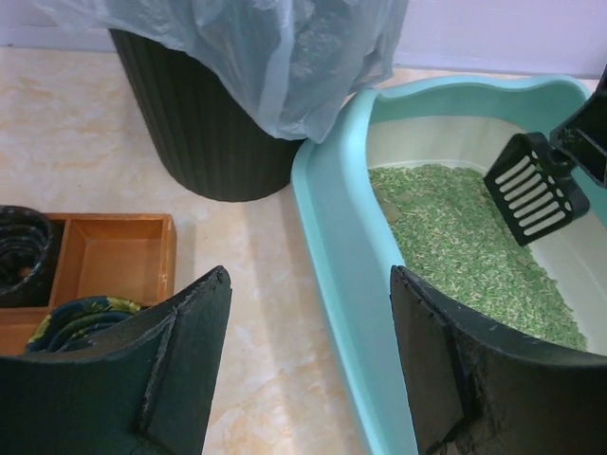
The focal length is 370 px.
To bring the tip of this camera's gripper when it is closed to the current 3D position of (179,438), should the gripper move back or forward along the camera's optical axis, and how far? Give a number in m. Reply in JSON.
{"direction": "back", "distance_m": 0.056}

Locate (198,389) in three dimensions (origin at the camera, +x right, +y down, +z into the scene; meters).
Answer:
(-0.032, 0.047, 0.108)

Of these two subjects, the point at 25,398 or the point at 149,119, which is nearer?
the point at 25,398

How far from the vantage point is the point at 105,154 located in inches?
16.76

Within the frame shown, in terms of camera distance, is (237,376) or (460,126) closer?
(237,376)

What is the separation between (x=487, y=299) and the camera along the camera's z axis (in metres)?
0.407

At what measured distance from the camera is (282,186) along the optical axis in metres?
0.436

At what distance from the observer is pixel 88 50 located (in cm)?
49.5

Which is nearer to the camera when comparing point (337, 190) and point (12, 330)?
point (337, 190)

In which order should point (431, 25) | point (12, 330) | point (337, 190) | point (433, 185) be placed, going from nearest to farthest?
point (337, 190) → point (12, 330) → point (433, 185) → point (431, 25)

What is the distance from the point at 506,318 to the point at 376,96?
0.285 meters

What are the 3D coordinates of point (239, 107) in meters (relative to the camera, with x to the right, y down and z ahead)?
(-0.053, -0.093, 0.285)

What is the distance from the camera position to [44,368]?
0.152 ft

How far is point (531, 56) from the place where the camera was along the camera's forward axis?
653 millimetres

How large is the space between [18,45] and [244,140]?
0.405 m

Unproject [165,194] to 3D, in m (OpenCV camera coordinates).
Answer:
(-0.161, -0.038, 0.416)

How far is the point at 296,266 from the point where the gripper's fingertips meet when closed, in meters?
0.256

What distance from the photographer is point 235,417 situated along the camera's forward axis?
0.328m

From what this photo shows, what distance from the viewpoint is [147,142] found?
0.444 metres

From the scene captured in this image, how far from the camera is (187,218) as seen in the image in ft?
1.337

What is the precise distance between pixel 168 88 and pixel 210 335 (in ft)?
0.739

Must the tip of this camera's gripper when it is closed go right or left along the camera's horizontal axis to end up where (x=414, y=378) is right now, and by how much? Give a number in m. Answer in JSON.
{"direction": "right", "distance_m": 0.032}

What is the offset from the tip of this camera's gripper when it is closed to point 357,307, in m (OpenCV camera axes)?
(0.034, 0.038, 0.116)

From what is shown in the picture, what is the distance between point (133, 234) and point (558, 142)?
0.392 meters

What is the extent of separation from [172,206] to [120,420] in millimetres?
369

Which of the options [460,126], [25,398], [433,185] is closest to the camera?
[25,398]

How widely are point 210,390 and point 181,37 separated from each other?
18.2cm
